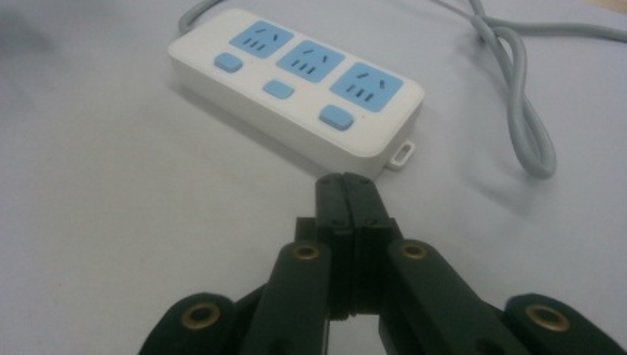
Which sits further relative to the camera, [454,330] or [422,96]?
[422,96]

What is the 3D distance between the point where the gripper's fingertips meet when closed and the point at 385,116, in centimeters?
8.5

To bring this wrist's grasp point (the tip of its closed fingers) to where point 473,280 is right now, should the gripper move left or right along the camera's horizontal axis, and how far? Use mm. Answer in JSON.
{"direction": "right", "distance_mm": 71}

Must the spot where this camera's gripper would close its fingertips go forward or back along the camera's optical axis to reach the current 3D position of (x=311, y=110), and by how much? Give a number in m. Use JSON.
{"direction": "forward", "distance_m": 0.071}

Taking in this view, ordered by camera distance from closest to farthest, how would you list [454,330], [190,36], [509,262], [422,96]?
[454,330] < [509,262] < [422,96] < [190,36]

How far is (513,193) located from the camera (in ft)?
0.606

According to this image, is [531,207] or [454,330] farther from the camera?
[531,207]

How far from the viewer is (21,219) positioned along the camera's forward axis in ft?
0.589

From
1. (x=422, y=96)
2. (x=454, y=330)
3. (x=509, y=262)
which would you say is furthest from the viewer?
(x=422, y=96)

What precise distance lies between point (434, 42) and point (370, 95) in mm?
121

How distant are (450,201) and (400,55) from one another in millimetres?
134

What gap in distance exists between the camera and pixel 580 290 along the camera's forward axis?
15.4 centimetres

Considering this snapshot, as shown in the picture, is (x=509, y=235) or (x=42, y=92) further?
(x=42, y=92)

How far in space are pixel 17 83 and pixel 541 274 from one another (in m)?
0.370

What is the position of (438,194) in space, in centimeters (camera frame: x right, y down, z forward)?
(7.2, 1.0, 18.5)

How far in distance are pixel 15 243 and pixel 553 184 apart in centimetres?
30.3

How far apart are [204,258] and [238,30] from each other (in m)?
0.159

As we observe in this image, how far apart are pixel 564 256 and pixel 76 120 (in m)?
0.309

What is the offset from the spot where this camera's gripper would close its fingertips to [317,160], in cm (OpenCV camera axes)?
(-0.6, -1.7, 7.9)

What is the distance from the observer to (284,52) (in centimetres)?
21.3

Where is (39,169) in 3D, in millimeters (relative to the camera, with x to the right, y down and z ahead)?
(-171, -5, 199)

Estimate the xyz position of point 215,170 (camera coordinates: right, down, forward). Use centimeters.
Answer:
(-6.0, -0.4, 19.7)

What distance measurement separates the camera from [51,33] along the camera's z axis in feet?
0.915

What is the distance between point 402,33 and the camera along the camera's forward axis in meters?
0.274

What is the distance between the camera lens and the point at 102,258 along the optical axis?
16.6 cm

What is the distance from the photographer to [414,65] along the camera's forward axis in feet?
0.819

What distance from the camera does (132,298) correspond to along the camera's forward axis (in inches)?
6.08
